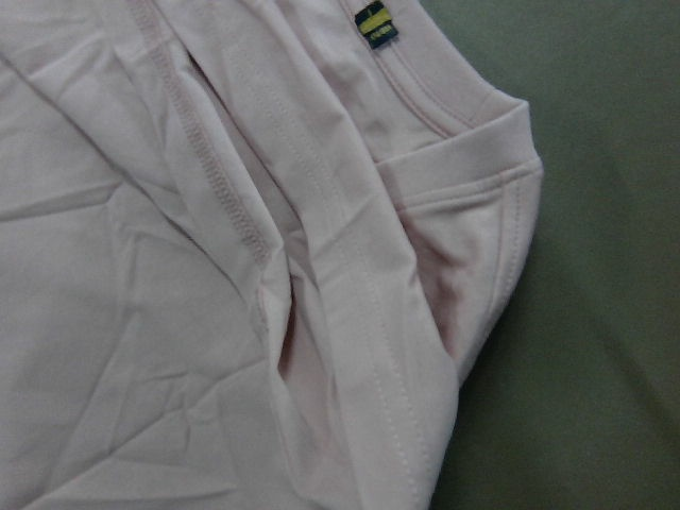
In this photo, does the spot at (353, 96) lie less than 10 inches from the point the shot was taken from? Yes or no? yes
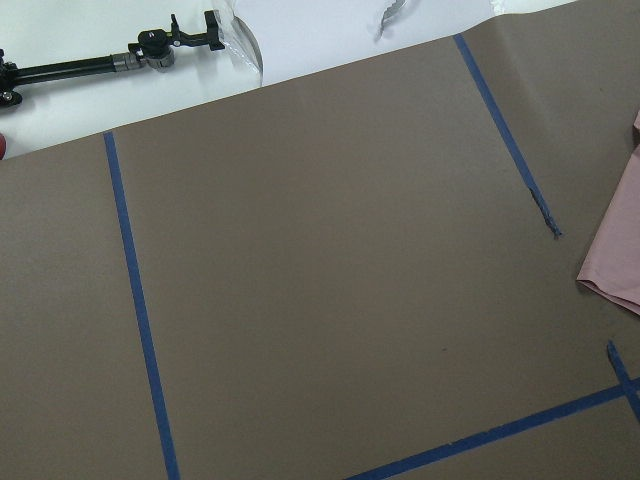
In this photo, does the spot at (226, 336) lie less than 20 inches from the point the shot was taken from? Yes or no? yes
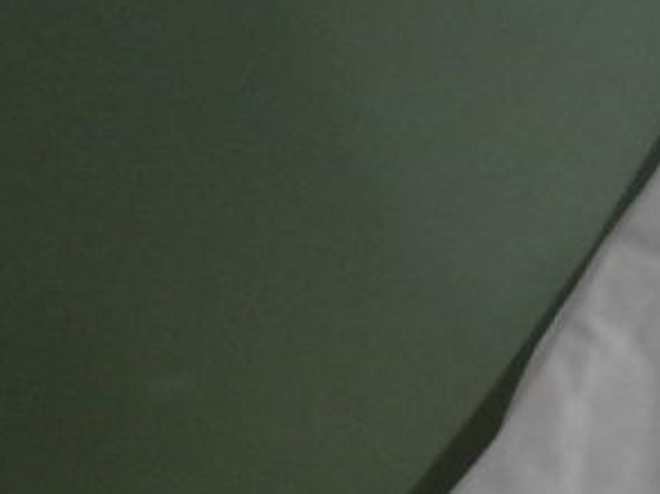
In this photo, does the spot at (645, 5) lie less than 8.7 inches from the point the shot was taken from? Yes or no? yes
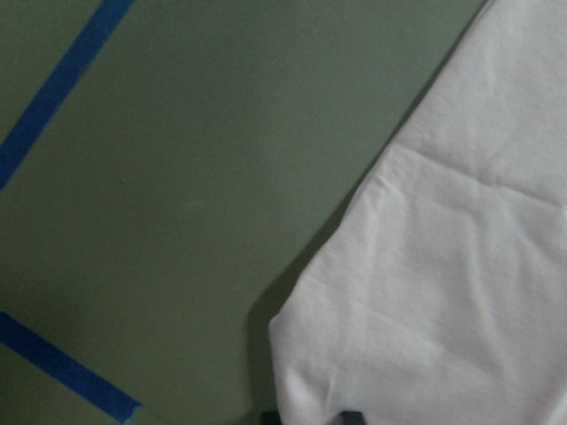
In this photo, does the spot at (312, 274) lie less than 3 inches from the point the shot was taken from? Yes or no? no
